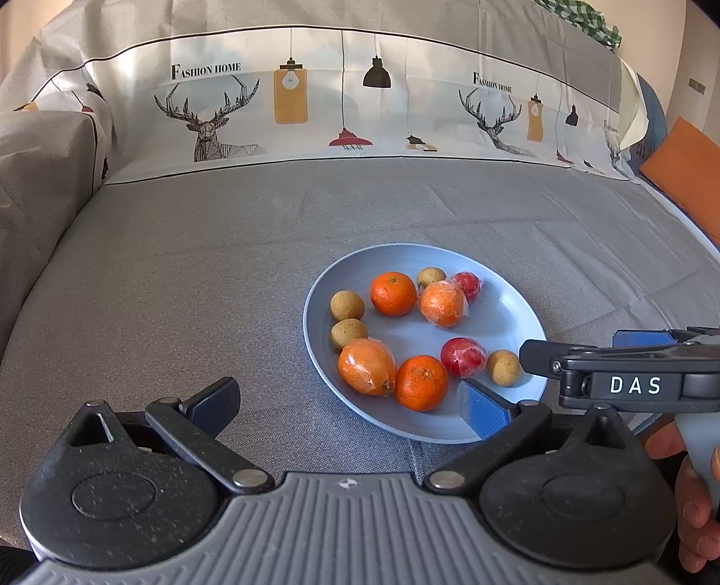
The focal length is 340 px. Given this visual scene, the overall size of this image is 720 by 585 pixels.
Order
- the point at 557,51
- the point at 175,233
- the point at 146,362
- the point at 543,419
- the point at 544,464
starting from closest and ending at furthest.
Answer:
the point at 544,464 < the point at 543,419 < the point at 146,362 < the point at 175,233 < the point at 557,51

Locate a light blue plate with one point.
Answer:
(504, 311)

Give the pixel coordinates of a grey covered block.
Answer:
(41, 180)

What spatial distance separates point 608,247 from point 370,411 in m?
0.487

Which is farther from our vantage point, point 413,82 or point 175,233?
point 413,82

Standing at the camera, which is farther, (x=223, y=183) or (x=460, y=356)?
(x=223, y=183)

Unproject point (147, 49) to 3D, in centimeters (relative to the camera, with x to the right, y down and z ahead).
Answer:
(-34.9, -43.0, 37.0)

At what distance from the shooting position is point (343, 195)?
16.81 inches

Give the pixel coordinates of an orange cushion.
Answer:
(689, 176)

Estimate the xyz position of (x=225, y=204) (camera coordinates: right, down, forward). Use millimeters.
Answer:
(-157, -119, 389)

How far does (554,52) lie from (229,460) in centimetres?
104.0

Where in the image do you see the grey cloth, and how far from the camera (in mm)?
[180,279], 289 mm

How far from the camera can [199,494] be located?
5.2 cm

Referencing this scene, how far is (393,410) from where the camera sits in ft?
0.688

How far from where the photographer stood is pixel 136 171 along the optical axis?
0.436m

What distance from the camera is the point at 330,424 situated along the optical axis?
0.687 ft

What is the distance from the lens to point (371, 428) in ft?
0.685

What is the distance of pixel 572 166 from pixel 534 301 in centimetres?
65.9

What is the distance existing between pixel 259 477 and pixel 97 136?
1.635ft

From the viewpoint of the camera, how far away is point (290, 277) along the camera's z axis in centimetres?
30.9

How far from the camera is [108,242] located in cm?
31.0
